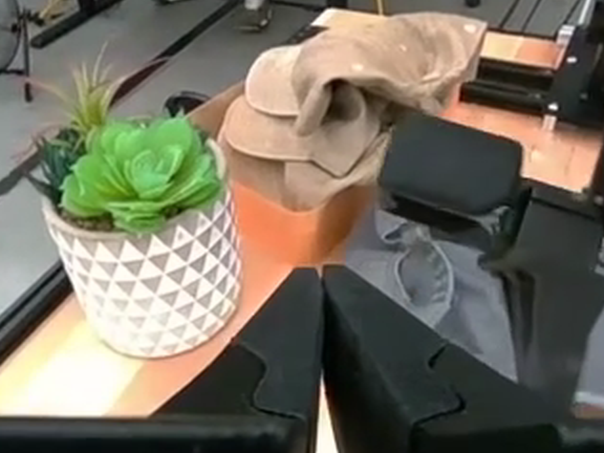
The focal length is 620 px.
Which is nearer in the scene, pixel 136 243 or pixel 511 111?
pixel 136 243

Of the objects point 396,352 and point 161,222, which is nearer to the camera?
point 396,352

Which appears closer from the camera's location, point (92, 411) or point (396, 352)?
point (396, 352)

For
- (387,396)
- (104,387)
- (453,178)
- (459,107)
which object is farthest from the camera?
(459,107)

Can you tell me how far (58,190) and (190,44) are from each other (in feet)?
8.269

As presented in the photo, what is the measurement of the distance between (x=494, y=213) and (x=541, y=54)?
2.145 feet

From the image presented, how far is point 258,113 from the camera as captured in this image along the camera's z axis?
58.8cm

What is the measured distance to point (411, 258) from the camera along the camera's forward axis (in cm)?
48.0

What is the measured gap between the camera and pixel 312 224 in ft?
1.622

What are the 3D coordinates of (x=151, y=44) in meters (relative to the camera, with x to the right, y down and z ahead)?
(-0.697, -0.840, 2.776)

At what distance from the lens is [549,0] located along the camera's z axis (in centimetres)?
294.4

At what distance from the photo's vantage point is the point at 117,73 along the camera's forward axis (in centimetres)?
259.3

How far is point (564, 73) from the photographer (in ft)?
2.272

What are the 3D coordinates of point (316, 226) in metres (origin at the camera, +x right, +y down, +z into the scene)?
(0.010, -0.001, 0.497)

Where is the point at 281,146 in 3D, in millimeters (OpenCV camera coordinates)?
(-19, -71, 545)

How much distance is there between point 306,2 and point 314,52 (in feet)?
8.767

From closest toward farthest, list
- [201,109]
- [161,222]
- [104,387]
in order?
1. [161,222]
2. [104,387]
3. [201,109]

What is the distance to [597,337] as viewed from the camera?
1.469 feet

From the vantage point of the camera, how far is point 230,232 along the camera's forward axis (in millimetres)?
448

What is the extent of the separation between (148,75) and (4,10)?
0.633m

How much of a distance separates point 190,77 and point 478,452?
2599mm

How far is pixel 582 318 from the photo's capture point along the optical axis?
19.4cm
